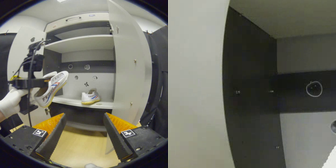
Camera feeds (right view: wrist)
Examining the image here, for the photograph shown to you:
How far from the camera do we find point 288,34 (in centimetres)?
45.7

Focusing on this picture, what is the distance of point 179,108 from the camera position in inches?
6.68

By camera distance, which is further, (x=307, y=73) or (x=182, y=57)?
(x=307, y=73)

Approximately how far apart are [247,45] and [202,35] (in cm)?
16.0

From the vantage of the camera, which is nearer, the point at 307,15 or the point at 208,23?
the point at 208,23

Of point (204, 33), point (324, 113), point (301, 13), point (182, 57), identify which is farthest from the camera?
point (324, 113)

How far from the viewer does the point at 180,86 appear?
0.17 metres

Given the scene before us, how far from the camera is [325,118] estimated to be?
0.43 metres

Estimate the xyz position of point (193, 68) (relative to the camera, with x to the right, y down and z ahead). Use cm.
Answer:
(-6.7, -2.0, 19.3)

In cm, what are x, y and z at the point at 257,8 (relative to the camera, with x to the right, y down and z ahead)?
(-0.3, -15.7, 30.7)

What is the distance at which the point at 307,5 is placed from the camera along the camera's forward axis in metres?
0.29

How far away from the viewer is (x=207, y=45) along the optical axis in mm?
214

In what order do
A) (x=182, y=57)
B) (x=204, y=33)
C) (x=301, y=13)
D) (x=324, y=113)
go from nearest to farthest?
(x=182, y=57)
(x=204, y=33)
(x=301, y=13)
(x=324, y=113)

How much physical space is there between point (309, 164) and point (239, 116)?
0.29 m

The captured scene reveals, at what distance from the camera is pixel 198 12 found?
19.5cm

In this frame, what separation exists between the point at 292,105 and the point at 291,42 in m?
0.20

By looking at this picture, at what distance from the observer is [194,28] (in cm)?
19.2

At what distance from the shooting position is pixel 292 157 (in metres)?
0.47

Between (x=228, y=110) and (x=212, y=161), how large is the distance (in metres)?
0.10

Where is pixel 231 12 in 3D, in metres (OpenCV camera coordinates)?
(-0.050, -0.142, 0.298)

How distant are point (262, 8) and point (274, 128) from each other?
324 millimetres

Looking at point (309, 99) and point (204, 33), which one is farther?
point (309, 99)

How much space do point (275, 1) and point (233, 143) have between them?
0.913ft
